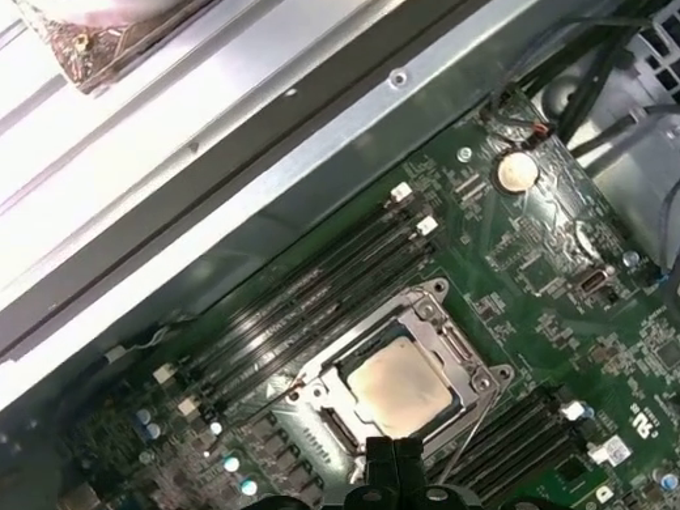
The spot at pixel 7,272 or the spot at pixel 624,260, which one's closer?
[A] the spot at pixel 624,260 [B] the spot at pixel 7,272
A

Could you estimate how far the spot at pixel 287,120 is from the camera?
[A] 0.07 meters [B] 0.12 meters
B

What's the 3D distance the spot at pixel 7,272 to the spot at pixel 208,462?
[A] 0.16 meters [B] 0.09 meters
A

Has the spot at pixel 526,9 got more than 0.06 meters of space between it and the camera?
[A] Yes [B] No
A

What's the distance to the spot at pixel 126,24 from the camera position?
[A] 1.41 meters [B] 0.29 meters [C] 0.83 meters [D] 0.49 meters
B

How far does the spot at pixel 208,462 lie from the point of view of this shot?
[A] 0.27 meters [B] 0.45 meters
A

